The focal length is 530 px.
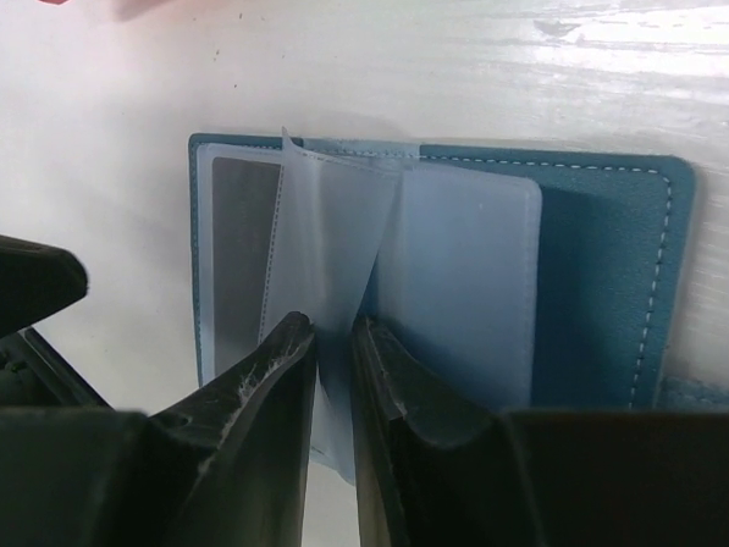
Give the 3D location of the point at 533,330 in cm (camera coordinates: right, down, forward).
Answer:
(3.4, 1.2, 10.9)

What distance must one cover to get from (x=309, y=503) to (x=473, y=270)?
0.119 meters

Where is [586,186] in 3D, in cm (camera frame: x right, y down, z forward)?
(4.3, -1.7, 10.4)

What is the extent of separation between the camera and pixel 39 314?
15.5 cm

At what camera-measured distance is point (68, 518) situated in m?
0.029

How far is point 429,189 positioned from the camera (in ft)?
0.395

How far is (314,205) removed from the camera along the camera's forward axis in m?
0.147

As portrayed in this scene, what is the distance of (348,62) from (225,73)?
0.193ft

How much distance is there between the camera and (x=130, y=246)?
252 millimetres

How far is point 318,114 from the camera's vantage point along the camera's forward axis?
0.156 metres

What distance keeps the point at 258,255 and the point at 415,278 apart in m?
0.068

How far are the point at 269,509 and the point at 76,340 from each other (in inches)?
11.90

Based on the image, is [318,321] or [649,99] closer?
[649,99]

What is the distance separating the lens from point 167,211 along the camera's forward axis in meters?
0.222

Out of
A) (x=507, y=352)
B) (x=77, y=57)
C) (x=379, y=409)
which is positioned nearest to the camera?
(x=379, y=409)

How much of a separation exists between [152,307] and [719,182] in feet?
0.741

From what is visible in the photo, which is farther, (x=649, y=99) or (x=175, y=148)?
(x=175, y=148)

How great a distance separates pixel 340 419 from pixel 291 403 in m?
0.057

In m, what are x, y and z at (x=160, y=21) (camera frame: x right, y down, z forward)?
(-0.081, -0.100, 0.203)

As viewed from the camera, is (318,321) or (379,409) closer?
(379,409)

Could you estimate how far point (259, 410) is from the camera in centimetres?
7.8

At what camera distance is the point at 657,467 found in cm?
3.3

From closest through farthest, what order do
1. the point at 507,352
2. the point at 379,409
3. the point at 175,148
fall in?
the point at 379,409, the point at 507,352, the point at 175,148
